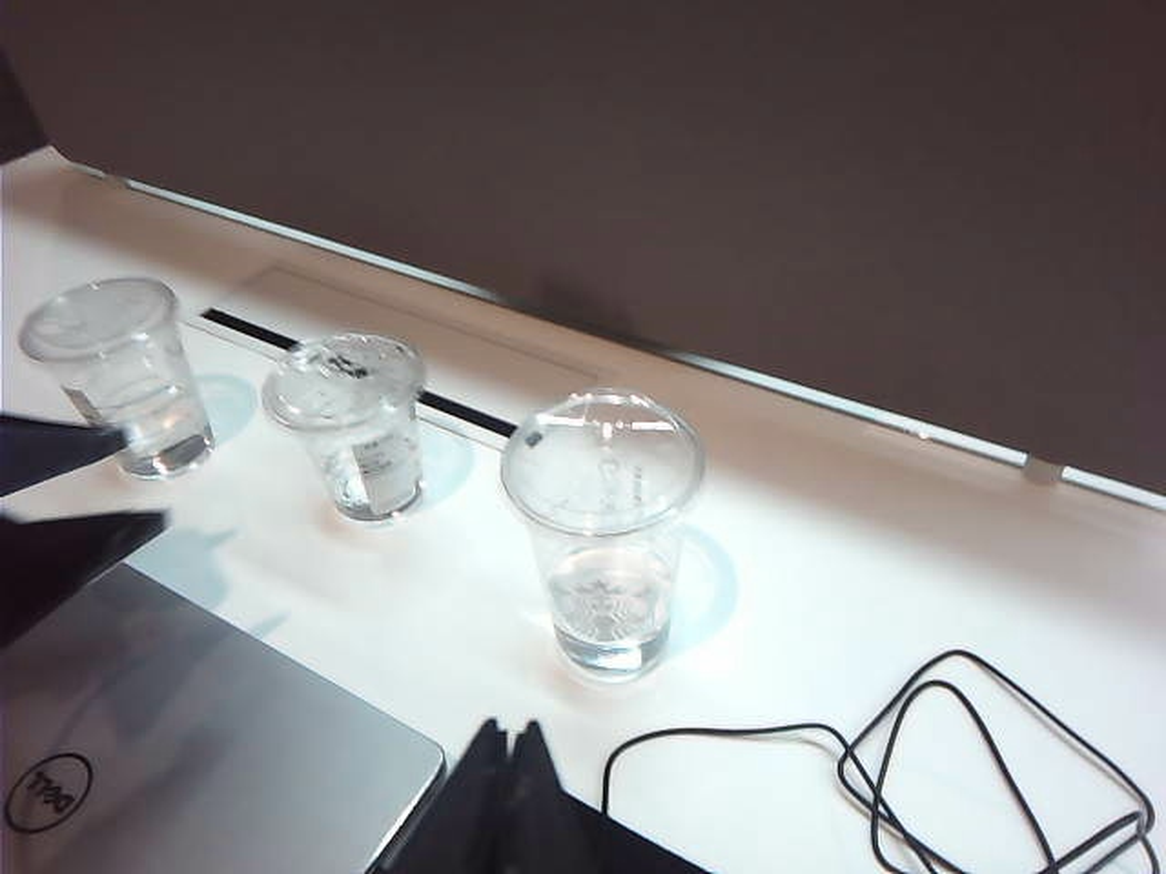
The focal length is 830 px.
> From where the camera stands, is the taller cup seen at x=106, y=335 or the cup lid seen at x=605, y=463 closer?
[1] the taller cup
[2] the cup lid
2
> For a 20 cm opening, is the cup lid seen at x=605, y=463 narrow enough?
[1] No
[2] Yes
2
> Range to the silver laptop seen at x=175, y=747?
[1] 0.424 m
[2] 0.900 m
1
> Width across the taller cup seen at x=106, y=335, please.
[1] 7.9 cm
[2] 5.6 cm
1
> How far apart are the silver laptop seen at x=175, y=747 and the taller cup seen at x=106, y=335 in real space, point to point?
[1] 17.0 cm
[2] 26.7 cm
2
